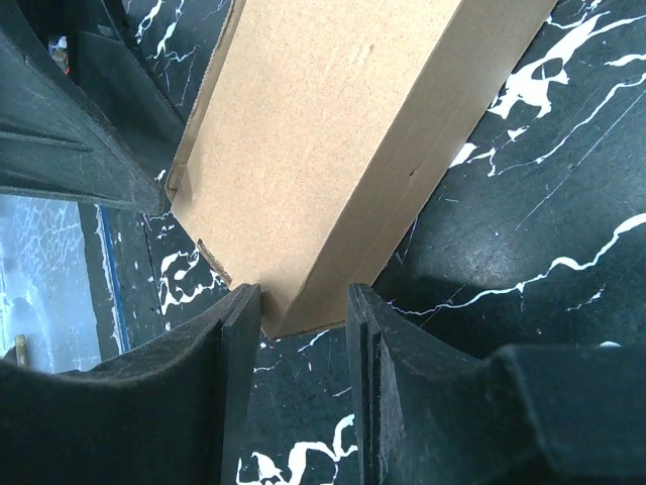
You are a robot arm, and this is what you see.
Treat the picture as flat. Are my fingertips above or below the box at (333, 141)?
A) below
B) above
A
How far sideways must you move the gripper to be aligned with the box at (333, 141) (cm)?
right: 1.2 cm
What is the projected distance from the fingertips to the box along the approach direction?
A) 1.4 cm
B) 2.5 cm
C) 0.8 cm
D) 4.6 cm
B
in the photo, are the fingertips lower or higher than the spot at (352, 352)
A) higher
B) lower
A
